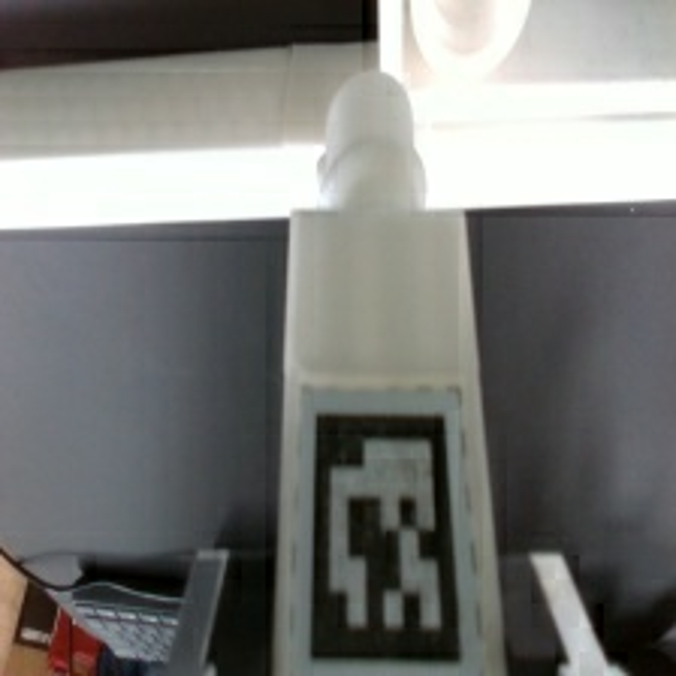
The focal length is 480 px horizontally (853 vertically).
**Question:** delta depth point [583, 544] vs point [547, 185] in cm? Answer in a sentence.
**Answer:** Relative to the camera, point [583, 544] is deeper than point [547, 185] by 21.2 cm.

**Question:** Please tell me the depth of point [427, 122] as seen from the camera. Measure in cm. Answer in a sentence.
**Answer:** In this image, the depth of point [427, 122] is roughly 16.0 cm.

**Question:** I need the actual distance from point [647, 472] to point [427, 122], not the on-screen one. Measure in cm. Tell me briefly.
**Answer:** Going straight from point [647, 472] to point [427, 122] covers 25.4 cm.

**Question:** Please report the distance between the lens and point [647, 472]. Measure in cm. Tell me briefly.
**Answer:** Looking through the camera, point [647, 472] is about 31.9 cm away.

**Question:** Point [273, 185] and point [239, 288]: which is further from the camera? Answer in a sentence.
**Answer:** Of point [273, 185] and point [239, 288], the one with the larger depth is point [239, 288].

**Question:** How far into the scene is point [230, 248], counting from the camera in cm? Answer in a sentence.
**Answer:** From where the picture was taken, point [230, 248] is about 23.6 cm away.

